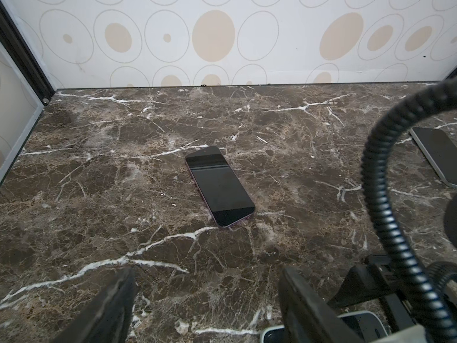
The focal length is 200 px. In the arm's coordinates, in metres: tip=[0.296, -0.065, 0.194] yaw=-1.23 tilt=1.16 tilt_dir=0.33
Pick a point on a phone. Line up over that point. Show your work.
Phone: at (230, 205)
Spot straight below the gripper: (199, 317)
Offset right in the image ≈ 0.048 m
Offset up in the image ≈ 0.136 m
Image right, in the arm's axes = (cos(yaw), sin(yaw)) = (cos(-1.23), sin(-1.23)) = (0.334, -0.942)
Image up, in the arm's axes = (-sin(yaw), cos(yaw)) = (0.942, 0.334)
Move = offset right * image right + offset up * image up = 0.048 * (0.334, -0.942) + 0.136 * (0.942, 0.334) = (0.144, 0.000) m
Target = tip + move = (0.296, -0.065) + (0.144, 0.000) = (0.440, -0.065) m
Distance to move = sqrt(0.144^2 + 0.000^2) = 0.144 m
Already lined up (within 0.02 m)? 0.144 >= 0.02, so no
